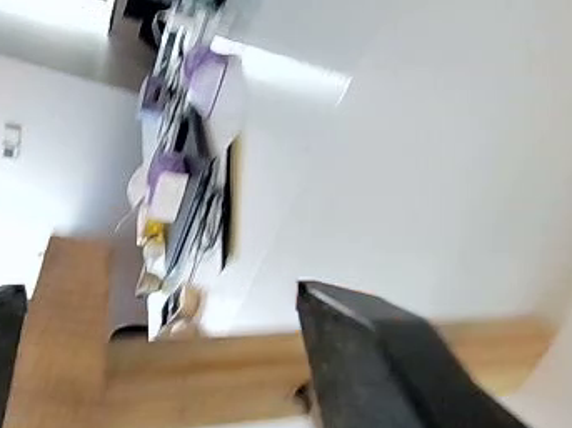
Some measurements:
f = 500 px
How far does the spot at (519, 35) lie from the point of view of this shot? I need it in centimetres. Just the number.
33.1
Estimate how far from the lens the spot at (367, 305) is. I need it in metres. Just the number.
0.086
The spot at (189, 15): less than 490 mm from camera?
No.
